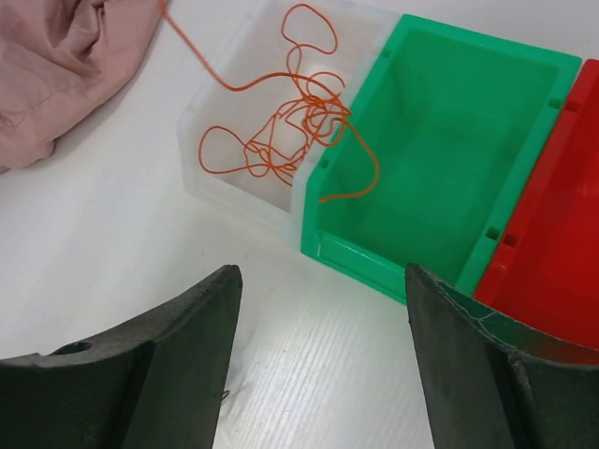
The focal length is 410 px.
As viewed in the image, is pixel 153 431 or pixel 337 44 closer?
pixel 153 431

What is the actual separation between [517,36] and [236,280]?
0.334 metres

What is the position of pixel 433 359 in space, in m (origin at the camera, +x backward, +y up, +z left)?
(-0.108, -0.037, -0.037)

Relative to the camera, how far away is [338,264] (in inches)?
11.36

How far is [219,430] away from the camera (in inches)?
12.41

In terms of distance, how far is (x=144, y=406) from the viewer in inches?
2.88

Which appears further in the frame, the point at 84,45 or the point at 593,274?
the point at 84,45

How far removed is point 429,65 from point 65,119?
0.362 meters

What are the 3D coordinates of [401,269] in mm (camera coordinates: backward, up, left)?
(-263, -30, -67)

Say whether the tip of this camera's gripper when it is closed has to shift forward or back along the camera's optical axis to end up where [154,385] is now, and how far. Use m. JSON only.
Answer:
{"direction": "back", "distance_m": 0.072}

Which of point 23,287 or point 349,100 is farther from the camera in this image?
point 23,287

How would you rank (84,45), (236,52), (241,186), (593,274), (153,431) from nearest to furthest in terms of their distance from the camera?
1. (153,431)
2. (593,274)
3. (236,52)
4. (241,186)
5. (84,45)

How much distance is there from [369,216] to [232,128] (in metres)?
0.138

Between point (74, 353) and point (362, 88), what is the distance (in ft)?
0.804

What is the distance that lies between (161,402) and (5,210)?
1.581ft

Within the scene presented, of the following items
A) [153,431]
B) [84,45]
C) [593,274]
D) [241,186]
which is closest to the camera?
[153,431]

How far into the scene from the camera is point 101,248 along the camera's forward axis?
0.403 metres

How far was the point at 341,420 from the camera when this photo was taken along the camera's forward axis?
0.289 meters

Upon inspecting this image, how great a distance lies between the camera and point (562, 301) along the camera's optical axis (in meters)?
0.263

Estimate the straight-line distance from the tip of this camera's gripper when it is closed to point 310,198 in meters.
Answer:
0.126

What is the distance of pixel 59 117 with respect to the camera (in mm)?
426

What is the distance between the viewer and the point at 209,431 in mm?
111

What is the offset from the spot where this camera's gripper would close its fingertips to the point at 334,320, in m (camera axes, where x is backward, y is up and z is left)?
(-0.163, -0.057, -0.020)

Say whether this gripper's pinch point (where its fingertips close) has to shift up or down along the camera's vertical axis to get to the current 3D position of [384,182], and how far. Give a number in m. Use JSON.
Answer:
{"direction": "up", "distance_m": 0.051}

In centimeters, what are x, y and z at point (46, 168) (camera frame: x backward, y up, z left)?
(-45.8, 6.1, 27.6)

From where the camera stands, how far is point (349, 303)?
0.312 meters

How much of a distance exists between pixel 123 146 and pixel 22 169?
0.131m
